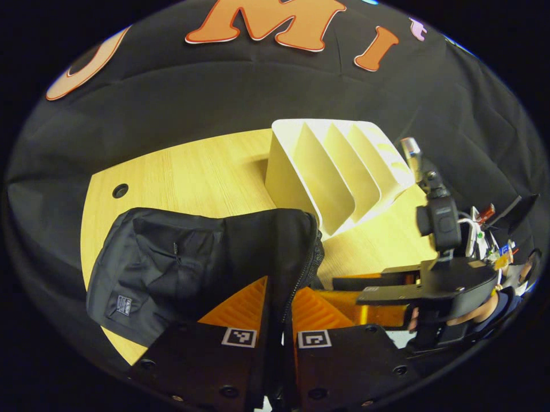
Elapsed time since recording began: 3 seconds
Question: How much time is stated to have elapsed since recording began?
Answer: The stated elapsed time is 3 seconds.

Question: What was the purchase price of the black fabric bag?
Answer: The photo cannot show that.

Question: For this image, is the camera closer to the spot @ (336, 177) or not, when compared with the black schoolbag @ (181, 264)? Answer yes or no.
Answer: no

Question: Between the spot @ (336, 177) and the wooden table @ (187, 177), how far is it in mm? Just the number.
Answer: 374

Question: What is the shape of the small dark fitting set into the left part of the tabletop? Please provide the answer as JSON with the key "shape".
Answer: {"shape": "round"}

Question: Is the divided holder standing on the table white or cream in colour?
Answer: Yes, it is.

